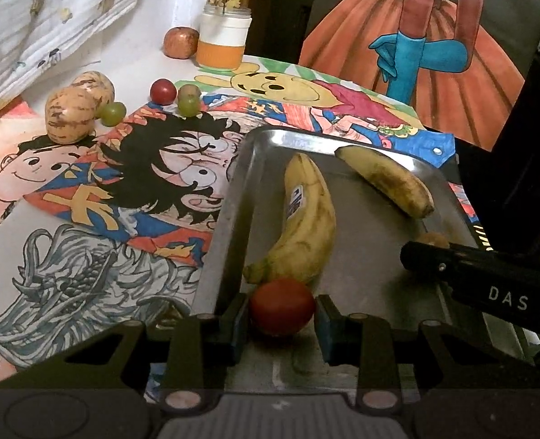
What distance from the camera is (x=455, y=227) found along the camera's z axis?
262mm

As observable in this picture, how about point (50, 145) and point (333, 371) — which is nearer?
point (333, 371)

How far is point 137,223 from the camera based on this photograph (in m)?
0.208

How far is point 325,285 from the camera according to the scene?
20.2 cm

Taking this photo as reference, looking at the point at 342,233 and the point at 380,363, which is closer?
the point at 380,363

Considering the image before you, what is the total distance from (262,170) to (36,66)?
0.903 feet

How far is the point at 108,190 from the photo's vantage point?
0.229 metres

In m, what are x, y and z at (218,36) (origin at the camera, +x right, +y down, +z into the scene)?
(-0.084, -0.292, 0.477)

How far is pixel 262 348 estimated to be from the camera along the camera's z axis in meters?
0.160

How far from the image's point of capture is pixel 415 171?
0.338 metres

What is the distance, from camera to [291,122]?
1.224 feet

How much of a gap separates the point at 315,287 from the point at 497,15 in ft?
2.871

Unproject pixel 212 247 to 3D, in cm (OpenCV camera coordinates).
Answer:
(-3.4, 1.7, 19.3)

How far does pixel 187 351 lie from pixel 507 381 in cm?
7.8

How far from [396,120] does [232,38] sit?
295 mm

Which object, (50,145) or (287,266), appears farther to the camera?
(50,145)

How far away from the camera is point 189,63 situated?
0.530 metres

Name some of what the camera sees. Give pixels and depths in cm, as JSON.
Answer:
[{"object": "smooth round red fruit", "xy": [282, 308], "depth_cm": 15.0}, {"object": "worktop", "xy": [53, 261], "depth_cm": 16.4}]
